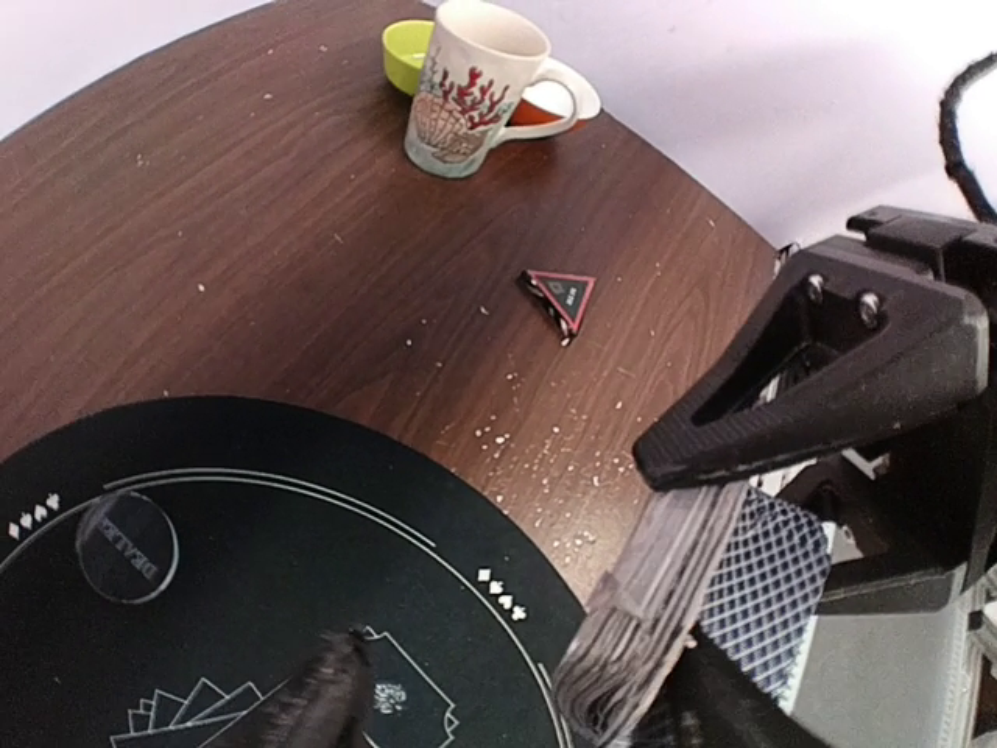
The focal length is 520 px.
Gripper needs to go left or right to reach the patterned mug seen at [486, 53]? Pretty sure it's left.
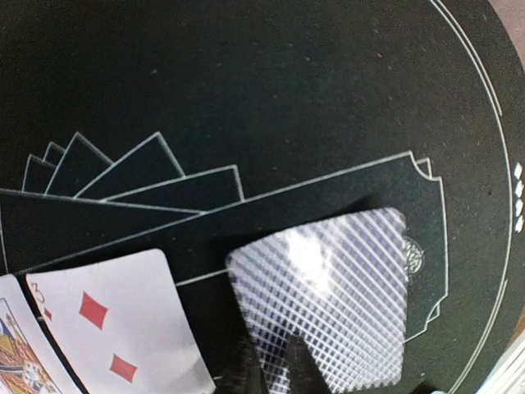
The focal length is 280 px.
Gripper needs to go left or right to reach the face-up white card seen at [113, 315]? Pretty sure it's left.
